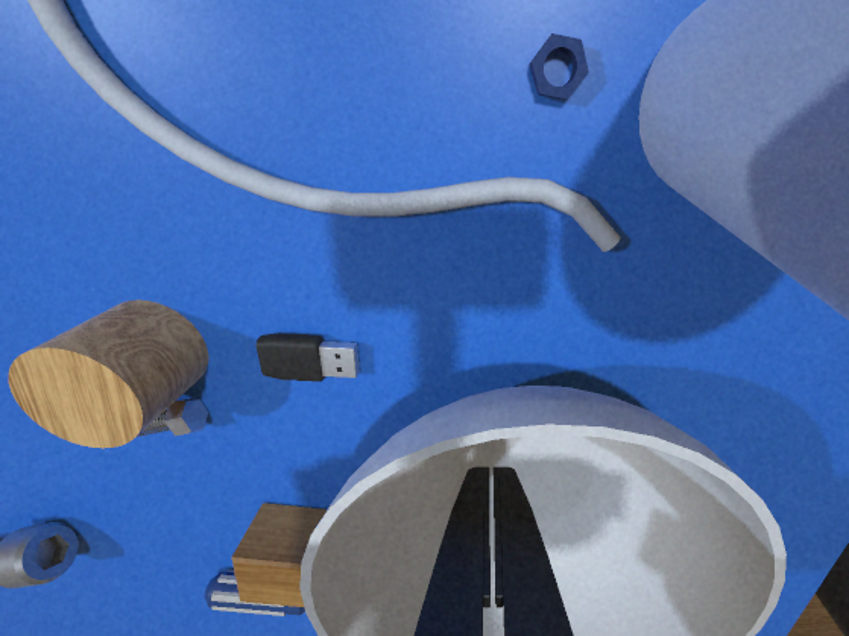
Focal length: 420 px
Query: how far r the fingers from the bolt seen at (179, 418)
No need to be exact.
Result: 115 mm.
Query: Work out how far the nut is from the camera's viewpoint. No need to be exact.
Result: 106 mm.
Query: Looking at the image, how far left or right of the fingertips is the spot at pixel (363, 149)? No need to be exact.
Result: Left by 37 mm.
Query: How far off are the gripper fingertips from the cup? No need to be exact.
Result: 102 mm.
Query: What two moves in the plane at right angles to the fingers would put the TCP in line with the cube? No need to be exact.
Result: Left by 85 mm, down by 64 mm.
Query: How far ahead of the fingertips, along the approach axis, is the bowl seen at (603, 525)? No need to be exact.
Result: 36 mm.
